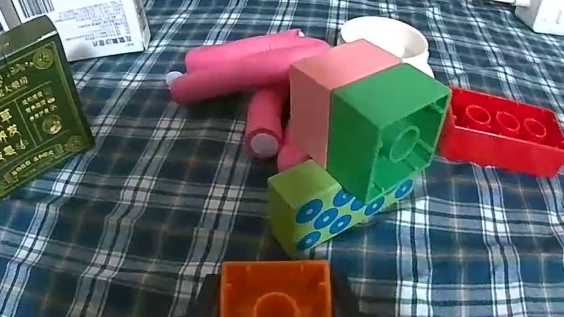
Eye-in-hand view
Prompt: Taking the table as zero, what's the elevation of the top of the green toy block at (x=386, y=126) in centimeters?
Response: 6.0

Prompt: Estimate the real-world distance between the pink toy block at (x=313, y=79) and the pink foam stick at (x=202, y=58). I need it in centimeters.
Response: 9.8

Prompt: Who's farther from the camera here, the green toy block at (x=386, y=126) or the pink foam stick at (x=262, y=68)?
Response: pink foam stick

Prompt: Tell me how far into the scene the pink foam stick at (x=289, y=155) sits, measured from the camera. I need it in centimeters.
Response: 14.8

